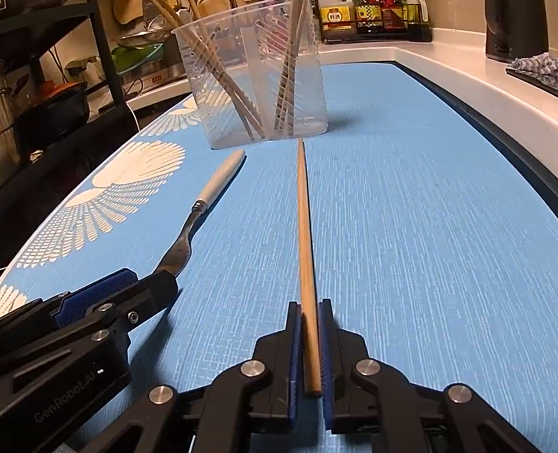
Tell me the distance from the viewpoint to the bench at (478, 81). 9.5 in.
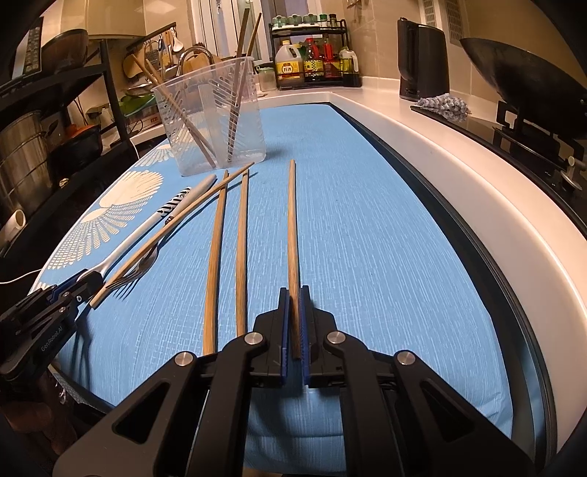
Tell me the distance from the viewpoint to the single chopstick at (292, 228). 7.0 in.
